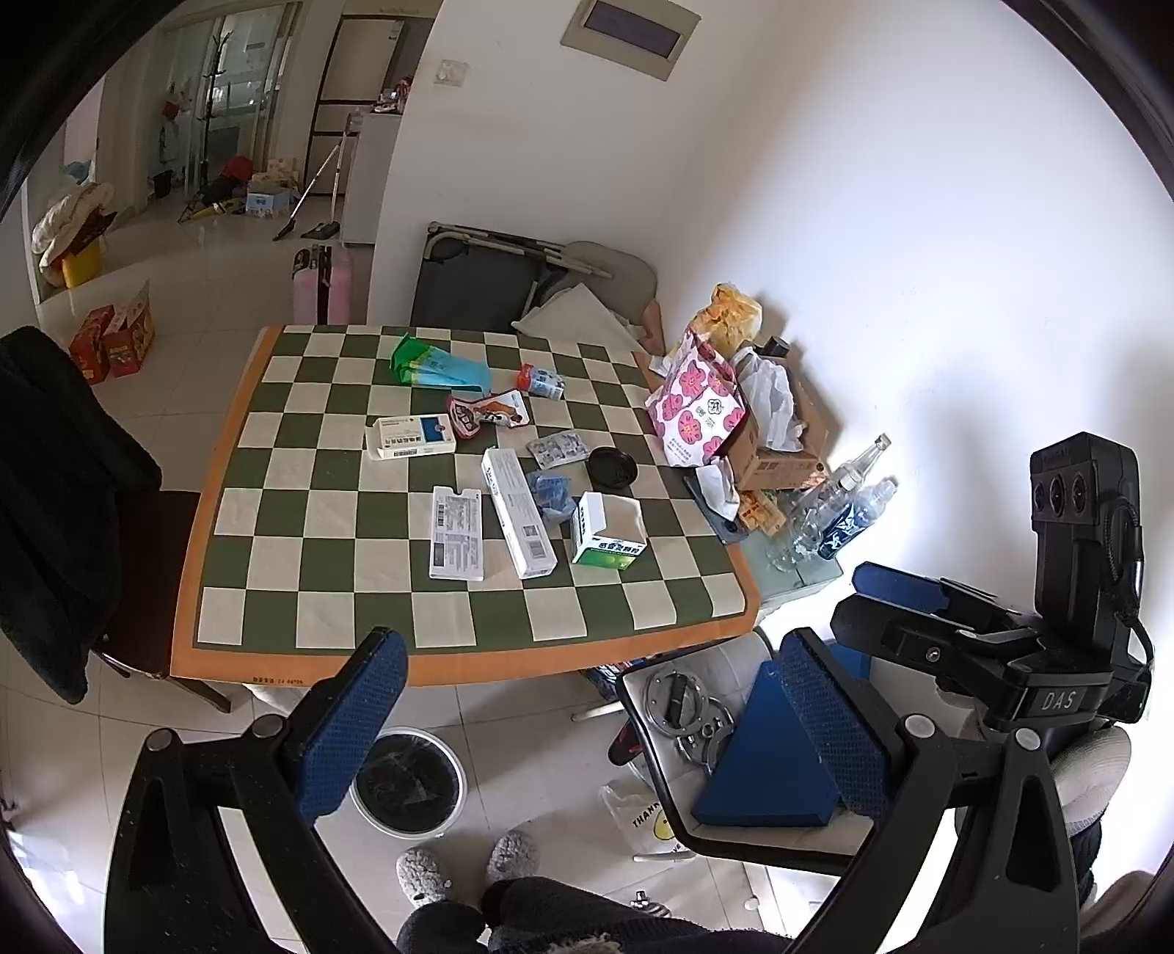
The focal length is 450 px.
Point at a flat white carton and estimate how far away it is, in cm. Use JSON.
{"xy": [456, 533], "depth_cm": 59.8}
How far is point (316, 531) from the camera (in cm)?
51.6
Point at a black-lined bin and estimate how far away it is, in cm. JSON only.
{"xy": [408, 781], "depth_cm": 85.7}
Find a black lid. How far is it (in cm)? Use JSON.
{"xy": [613, 467], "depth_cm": 77.8}
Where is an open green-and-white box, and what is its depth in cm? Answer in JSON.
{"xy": [608, 529], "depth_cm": 60.5}
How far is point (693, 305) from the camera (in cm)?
133.2
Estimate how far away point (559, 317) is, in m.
1.441
